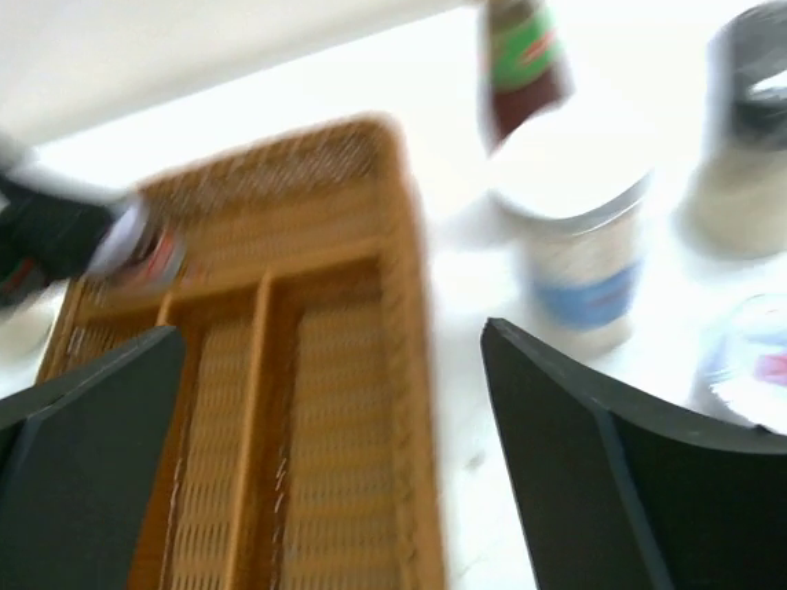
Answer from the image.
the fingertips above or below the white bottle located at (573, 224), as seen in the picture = below
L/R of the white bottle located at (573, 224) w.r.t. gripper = right
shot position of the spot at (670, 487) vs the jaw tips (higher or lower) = lower
